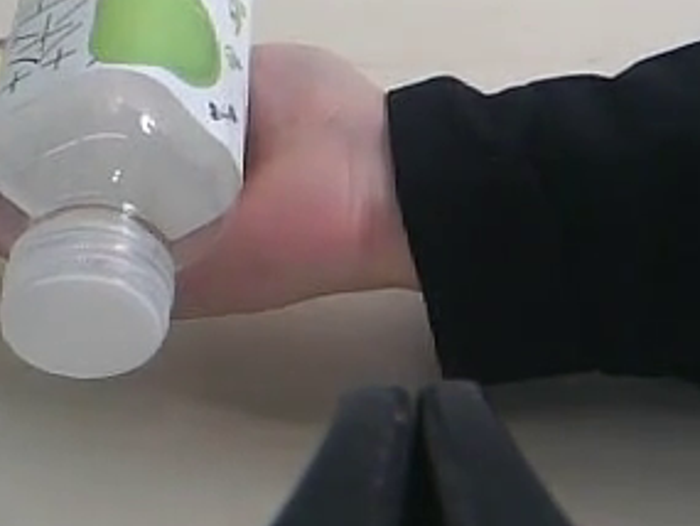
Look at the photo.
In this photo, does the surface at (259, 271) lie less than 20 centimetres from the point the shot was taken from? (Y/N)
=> N
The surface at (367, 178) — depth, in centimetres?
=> Roughly 28.4 centimetres from the viewpoint.
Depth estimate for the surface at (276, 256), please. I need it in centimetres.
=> Looks like 28.6 centimetres.
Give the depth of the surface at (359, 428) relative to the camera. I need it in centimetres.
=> About 10.6 centimetres.
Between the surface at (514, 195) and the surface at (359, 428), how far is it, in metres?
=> I get 0.175 metres.
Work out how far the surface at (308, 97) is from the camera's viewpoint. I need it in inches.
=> I'd say 11.6 inches.
